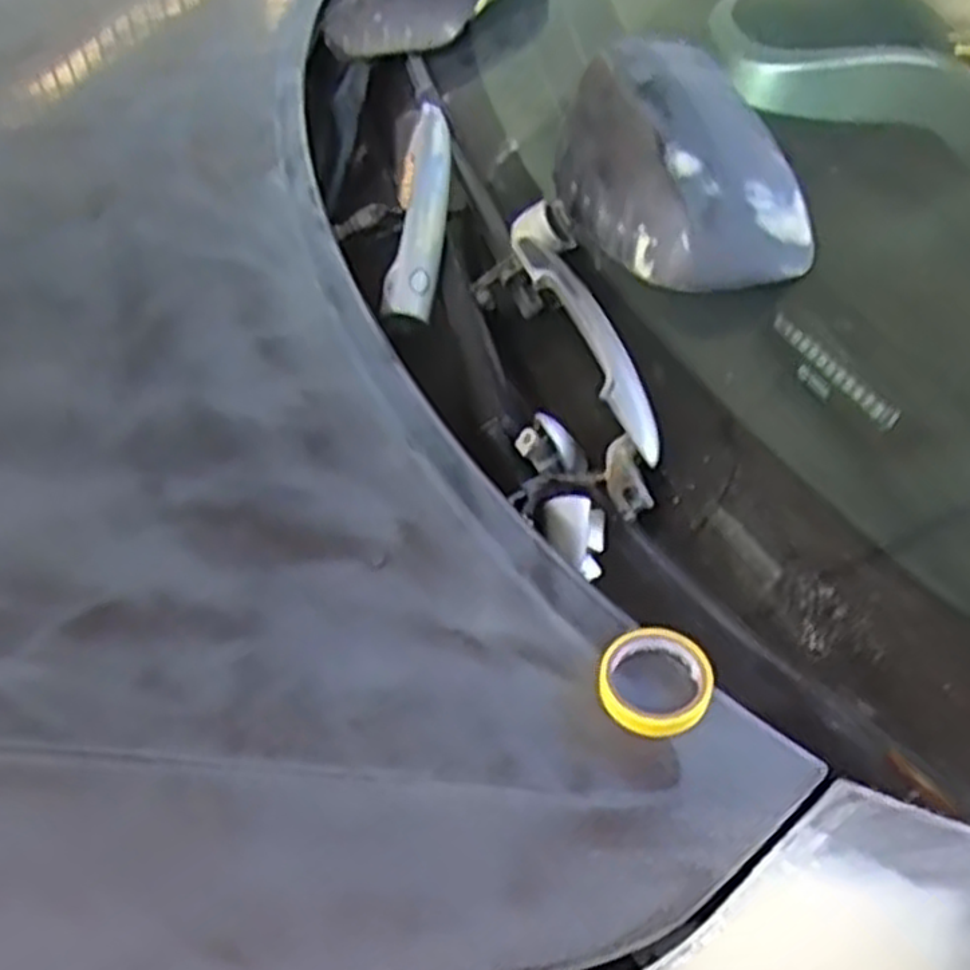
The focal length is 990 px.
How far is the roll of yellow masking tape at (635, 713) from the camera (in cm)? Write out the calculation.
Endpoints: (596, 682), (714, 682)
Physical size ≈ 5.0 cm
Size in pixels = 714 - 596 = 118 px
Distance from the camera = focal length * physical size / size in pixels = 990 * 5.0 / 118 = 41.9 cm
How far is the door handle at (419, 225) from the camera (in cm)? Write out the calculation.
Endpoints: (440, 108), (402, 320)
Physical size ≈ 15.1 cm
Size in pixels = sqrt((440 - 402)^2 + (320 - 108)^2) = 215 px
Distance from the camera = focal length * physical size / size in pixels = 990 * 15.1 / 215 = 69.5 cm
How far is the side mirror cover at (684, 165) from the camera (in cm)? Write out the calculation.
Endpoints: (552, 176), (796, 176)
Physical size ≈ 15.4 cm
Size in pixels = 796 - 552 = 244 px
Distance from the camera = focal length * physical size / size in pixels = 990 * 15.4 / 244 = 62.5 cm
